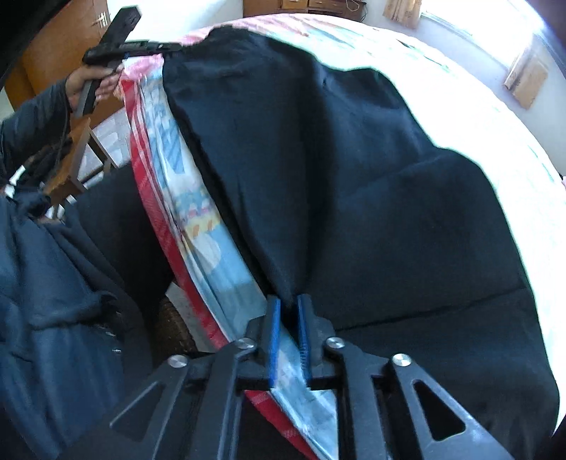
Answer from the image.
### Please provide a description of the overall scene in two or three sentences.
A dark garment is spread out on a bed or similar padded surface with a patterned cover, and the jaws of a gripper are positioned over it. A person in dark clothing is on the left, with a hand holding a dark gripping device at the upper left. Wooden furniture and a tiled floor are partly visible in the background.

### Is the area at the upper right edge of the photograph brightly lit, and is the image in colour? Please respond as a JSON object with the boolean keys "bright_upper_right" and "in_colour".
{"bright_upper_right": true, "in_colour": true}

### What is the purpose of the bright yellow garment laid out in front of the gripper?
The garment is black, not yellow; its purpose is not shown.

### What's the depth of pixel (272, 185) in this frame, in millimeters?
It's about 159 mm away.

### Taking depth into account, what's the distance between the pants at pixel (354, 177) and pixel (462, 209), in millimeters?
It's about 102 mm.

